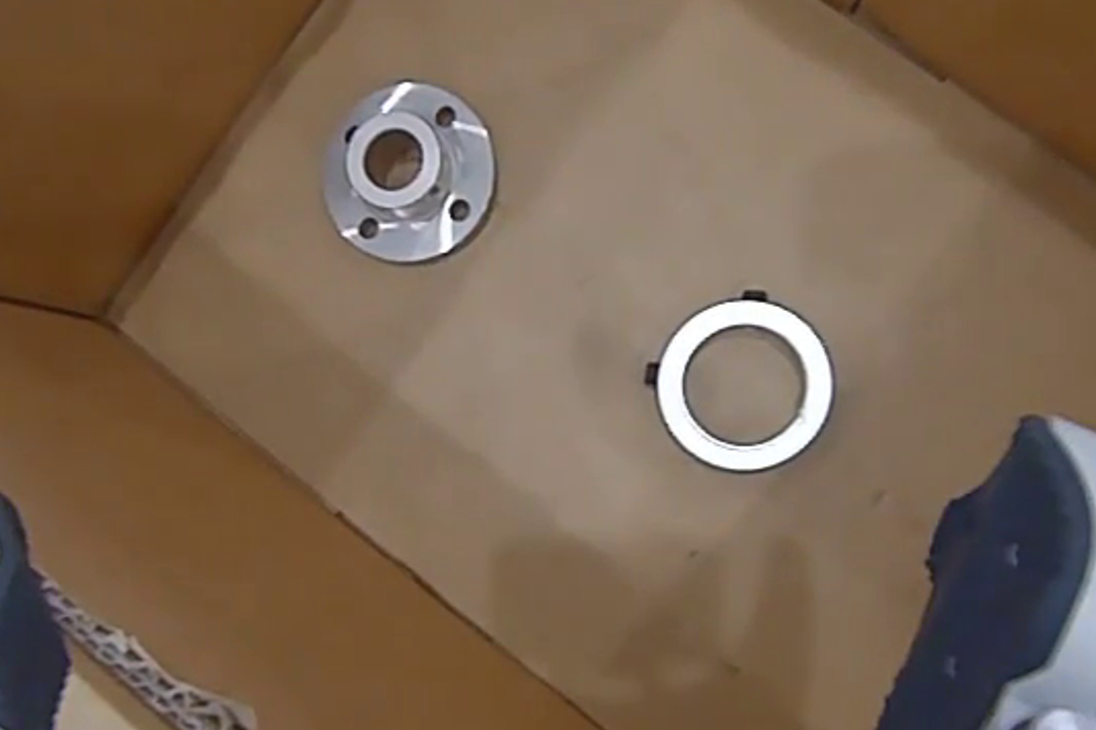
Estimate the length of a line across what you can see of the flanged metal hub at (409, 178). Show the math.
Real size: about 5.8 cm
Endpoints: (382, 261), (441, 86)
Apparent size = sqrt((441 - 382)^2 + (261 - 86)^2) = 185 px
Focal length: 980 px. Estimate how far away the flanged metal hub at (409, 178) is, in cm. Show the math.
Distance from the camera = focal length * real size / apparent size = 980 * 5.8 / 185 = 30.7 cm
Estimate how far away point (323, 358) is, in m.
0.32
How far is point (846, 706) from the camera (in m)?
0.29
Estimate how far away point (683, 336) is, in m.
0.29
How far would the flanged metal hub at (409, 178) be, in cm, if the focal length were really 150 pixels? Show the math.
Distance from the camera = focal length * real size / apparent size = 150 * 5.8 / 185 = 4.7 cm
